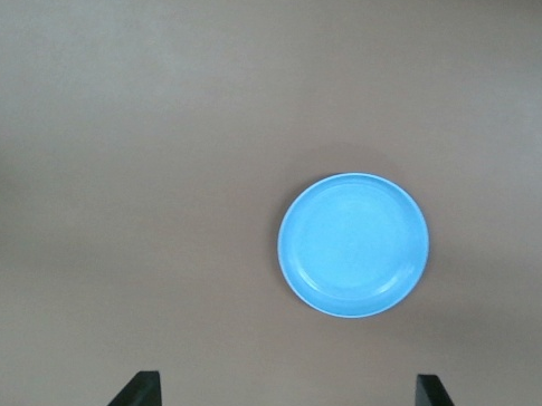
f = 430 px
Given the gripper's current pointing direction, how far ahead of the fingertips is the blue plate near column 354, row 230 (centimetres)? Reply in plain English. Along the gripper's pointing direction, the blue plate near column 354, row 230 lies ahead of the fingertips by 42.2 cm.
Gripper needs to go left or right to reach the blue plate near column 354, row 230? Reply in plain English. The side of the gripper that the blue plate near column 354, row 230 is on is the right.
